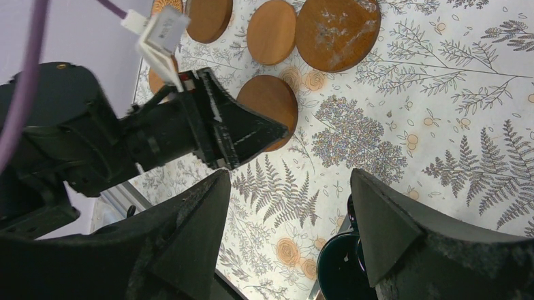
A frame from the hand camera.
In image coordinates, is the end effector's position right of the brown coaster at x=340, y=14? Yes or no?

No.

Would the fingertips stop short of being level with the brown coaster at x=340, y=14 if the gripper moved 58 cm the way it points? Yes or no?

No.

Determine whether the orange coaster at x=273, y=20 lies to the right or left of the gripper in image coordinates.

Left.

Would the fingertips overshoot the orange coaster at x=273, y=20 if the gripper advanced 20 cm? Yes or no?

No.

